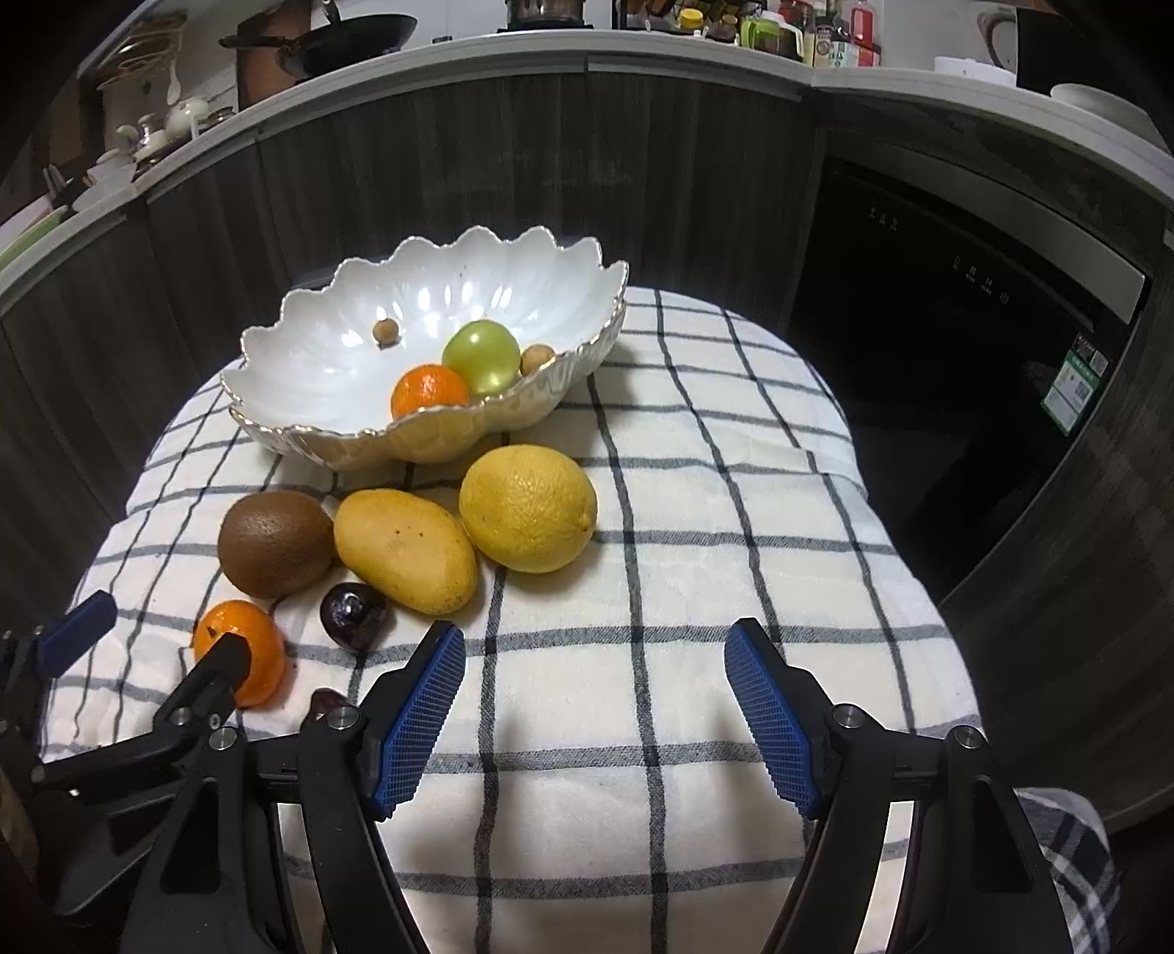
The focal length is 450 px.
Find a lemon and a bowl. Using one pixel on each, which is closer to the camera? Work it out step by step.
Lemon: at (527, 501), depth ≈ 17.4 cm
Bowl: at (312, 385), depth ≈ 29.1 cm
Compare the depths: 17.4 < 29.1
Answer: lemon
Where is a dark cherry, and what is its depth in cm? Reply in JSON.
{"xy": [352, 610], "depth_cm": 16.7}
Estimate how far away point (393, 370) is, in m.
0.312
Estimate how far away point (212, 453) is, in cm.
26.2
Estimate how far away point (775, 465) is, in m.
0.254
